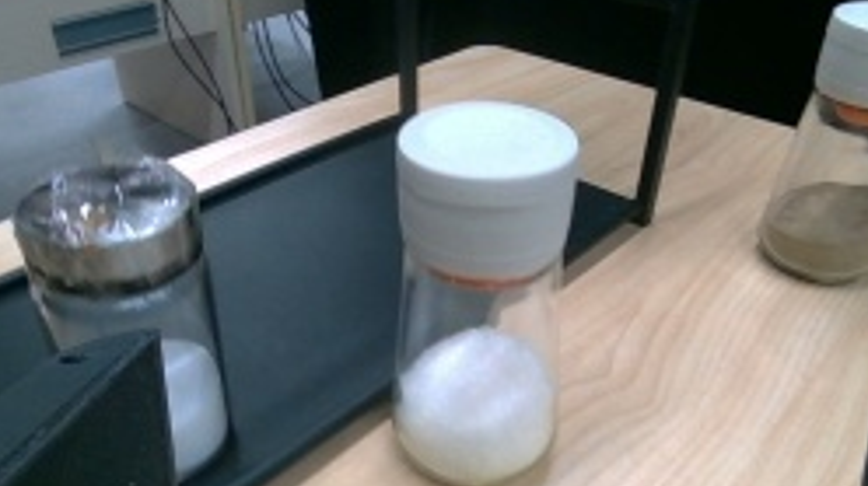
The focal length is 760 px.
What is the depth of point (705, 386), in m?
0.34
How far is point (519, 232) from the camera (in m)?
0.22
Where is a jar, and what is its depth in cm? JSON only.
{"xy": [488, 152], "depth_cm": 22.4}
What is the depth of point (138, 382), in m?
0.09
